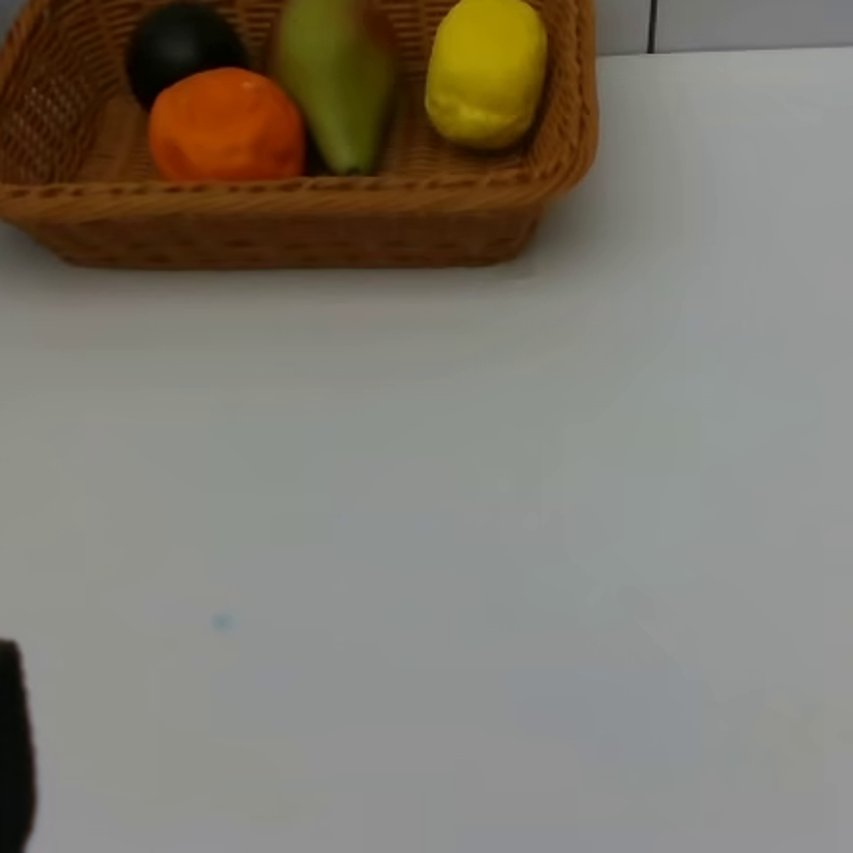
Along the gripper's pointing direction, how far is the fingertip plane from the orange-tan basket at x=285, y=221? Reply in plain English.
The gripper's remaining advance to be level with the orange-tan basket at x=285, y=221 is 0.406 m.
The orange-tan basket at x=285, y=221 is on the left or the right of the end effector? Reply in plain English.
In the photo, the orange-tan basket at x=285, y=221 is found to the left of the gripper.
